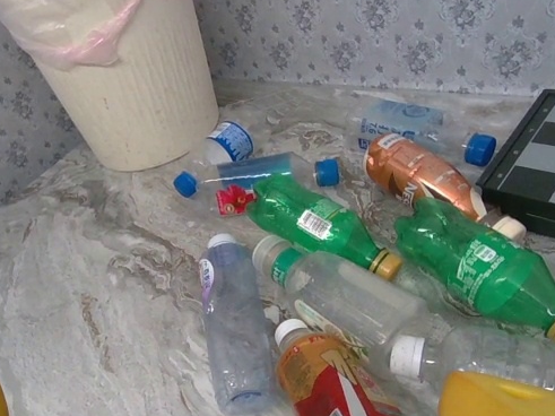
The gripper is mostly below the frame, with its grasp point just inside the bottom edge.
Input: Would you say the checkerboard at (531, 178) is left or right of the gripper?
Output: right
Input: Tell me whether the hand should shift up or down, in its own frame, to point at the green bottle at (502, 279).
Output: down
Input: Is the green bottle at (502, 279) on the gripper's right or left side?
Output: right
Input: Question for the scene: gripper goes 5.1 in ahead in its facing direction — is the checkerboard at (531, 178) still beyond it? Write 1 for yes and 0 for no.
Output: 1
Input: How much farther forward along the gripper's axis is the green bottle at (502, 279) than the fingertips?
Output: 20.6 cm
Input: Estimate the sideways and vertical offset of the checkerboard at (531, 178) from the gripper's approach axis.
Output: right: 28.8 cm, down: 5.6 cm
